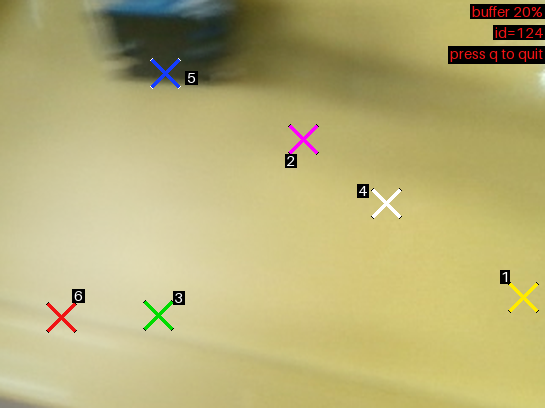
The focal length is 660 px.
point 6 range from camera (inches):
6.3
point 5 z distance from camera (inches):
7.5
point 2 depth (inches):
7.2
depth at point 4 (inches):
6.7
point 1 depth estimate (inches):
6.2
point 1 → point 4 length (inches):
1.6
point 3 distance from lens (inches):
6.3
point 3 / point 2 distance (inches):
2.4
